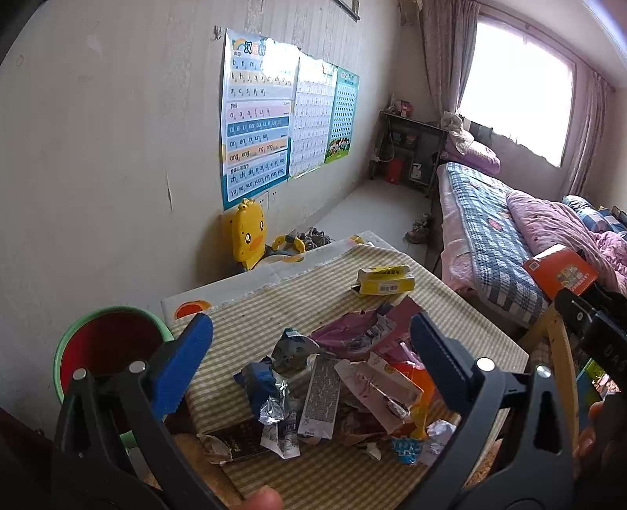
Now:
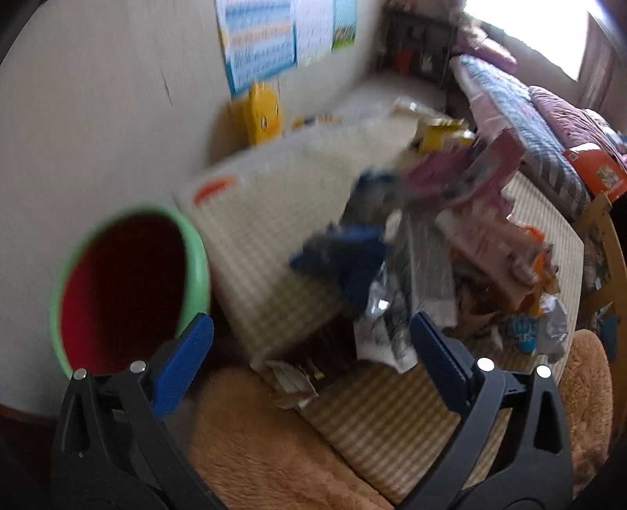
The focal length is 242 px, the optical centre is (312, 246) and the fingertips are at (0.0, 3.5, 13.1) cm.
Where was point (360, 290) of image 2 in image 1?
[258, 408]
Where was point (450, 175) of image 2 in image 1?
[358, 331]
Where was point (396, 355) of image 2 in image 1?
[282, 448]
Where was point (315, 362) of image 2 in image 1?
[236, 441]
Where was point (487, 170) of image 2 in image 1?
[384, 331]
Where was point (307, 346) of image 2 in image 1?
[231, 431]
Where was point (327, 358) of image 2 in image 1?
[243, 441]
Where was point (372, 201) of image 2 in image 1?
[290, 348]
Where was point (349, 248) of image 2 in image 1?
[255, 383]
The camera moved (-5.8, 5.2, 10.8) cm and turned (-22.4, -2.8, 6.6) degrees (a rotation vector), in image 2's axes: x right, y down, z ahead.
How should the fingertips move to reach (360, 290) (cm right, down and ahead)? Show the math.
Same point in image 1: (258, 408)
Lens distortion: too large to triangulate
Depth by eye ≈ 13.7 cm
Right of the camera = (x - centre x) × depth / focal length = (360 - 312) × 13.7 / 242 = 2.7 cm
Down from the camera = (y - centre y) × depth / focal length = (290 - 246) × 13.7 / 242 = 2.5 cm
Offset = (right, down, depth) - fingertips = (2.7, 2.5, 13.7) - (0.0, 3.5, 13.1) = (2.7, -1.0, 0.6) cm
Between the fingers? maybe
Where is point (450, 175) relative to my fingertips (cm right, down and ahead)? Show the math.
Same point in image 1: (358, 331)
Lens distortion: too large to triangulate
Depth by eye ≈ 20.1 cm
Right of the camera ≈ 13.5 cm
Down from the camera ≈ -6.9 cm
Offset = (right, down, depth) - fingertips = (13.5, -6.9, 20.1) - (0.0, 3.5, 13.1) = (13.5, -10.4, 7.0) cm
Between the fingers? no
